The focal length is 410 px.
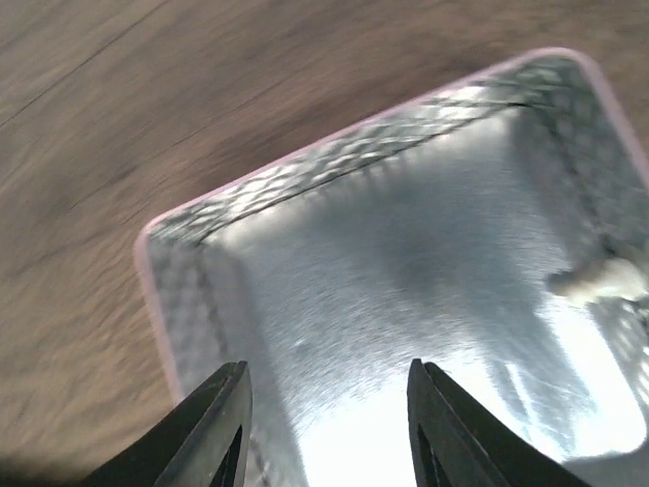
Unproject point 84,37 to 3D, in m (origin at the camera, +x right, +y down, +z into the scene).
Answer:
(-0.141, -0.120, 0.233)

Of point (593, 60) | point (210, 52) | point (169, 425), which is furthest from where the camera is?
point (210, 52)

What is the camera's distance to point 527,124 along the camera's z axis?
0.173 metres

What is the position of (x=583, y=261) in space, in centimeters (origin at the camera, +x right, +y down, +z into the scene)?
(10.6, 0.7, 16.4)

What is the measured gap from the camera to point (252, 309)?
19.4 cm

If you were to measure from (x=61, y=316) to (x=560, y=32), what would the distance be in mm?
284

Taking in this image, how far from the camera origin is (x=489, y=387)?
0.549 ft

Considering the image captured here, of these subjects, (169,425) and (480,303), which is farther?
(480,303)

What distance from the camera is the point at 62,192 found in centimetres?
22.6

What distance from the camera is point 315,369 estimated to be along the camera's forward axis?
0.184 metres

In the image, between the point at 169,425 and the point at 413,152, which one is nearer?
the point at 169,425

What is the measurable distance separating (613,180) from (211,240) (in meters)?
0.172

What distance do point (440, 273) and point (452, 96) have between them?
0.237 feet

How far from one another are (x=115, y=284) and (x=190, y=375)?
9.2 cm

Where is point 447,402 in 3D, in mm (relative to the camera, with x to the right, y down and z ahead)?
(21, 27, 69)

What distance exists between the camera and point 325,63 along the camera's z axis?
19.8cm

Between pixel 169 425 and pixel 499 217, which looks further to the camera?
pixel 499 217

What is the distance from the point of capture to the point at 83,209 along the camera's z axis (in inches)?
8.75

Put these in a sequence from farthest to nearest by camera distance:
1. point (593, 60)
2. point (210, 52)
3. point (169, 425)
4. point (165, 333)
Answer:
point (210, 52)
point (593, 60)
point (165, 333)
point (169, 425)

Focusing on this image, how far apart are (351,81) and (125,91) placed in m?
0.127

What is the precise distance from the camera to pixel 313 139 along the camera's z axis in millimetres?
196

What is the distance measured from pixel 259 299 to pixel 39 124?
173 mm

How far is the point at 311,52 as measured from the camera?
0.657 ft
